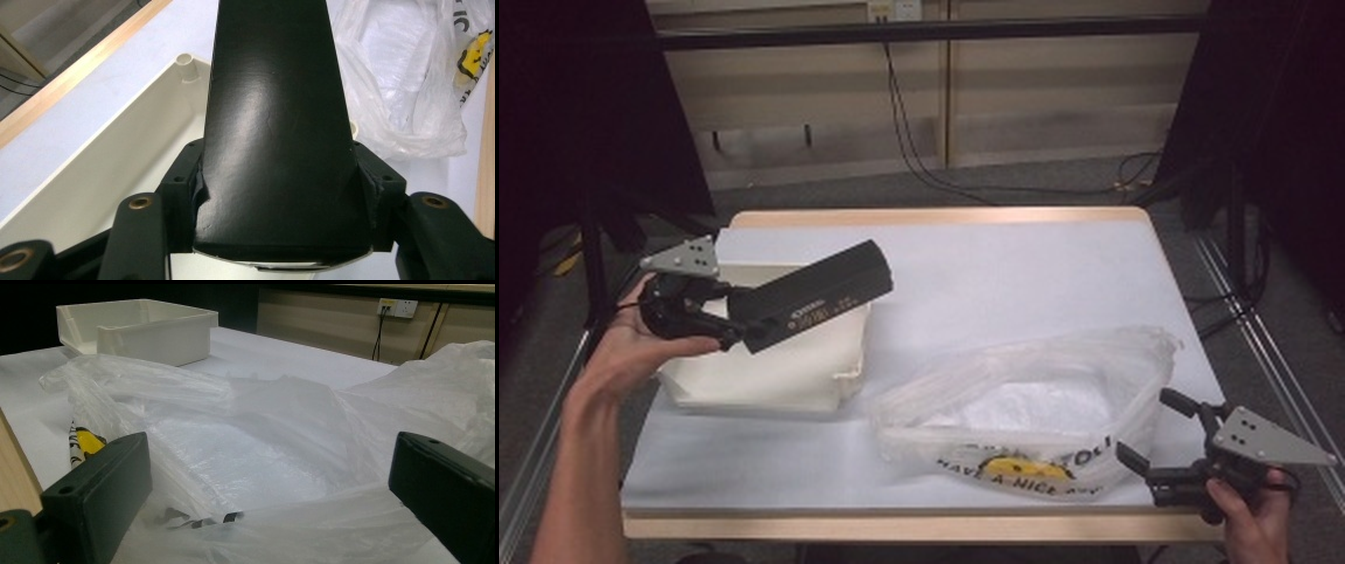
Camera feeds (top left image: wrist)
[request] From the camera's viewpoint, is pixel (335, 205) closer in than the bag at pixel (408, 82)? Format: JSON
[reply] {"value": true}
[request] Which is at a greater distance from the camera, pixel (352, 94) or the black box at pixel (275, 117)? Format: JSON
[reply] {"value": "pixel (352, 94)"}
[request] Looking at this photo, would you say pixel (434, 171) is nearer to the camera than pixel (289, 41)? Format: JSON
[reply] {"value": false}
